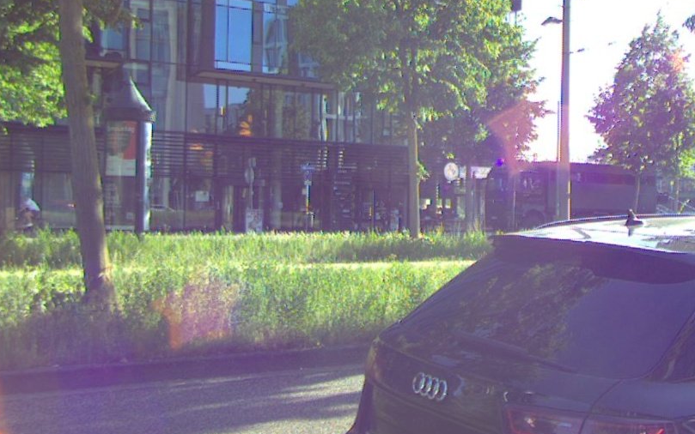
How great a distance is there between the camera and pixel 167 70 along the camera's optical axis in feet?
154

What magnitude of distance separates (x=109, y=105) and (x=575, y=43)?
14.8 metres

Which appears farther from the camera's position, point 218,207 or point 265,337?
point 218,207

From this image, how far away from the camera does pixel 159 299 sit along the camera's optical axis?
7714 mm

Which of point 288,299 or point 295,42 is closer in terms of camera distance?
point 288,299

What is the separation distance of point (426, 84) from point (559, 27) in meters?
5.41

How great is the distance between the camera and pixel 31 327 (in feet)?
23.5

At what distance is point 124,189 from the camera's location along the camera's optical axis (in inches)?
1102

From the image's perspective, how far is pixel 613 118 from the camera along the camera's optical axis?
41275mm

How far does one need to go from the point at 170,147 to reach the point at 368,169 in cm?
1135

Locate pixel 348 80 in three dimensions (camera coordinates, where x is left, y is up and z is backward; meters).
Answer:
(-0.06, 3.17, -20.36)

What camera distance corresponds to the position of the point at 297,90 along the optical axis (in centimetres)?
5361

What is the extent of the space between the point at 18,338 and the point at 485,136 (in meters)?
31.9

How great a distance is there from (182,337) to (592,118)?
1531 inches

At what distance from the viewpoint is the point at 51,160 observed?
42.5m

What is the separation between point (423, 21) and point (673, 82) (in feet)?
28.8

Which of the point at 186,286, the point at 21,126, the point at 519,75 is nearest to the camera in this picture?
the point at 186,286

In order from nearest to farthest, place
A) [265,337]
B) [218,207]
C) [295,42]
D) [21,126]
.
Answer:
[265,337]
[295,42]
[21,126]
[218,207]

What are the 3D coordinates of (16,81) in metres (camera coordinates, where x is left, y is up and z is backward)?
(10.70, 4.25, -28.40)

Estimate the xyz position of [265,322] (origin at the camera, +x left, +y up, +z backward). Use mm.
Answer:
(735, -922, -7829)

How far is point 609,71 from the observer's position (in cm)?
4066

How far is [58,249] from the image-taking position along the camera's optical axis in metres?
16.6
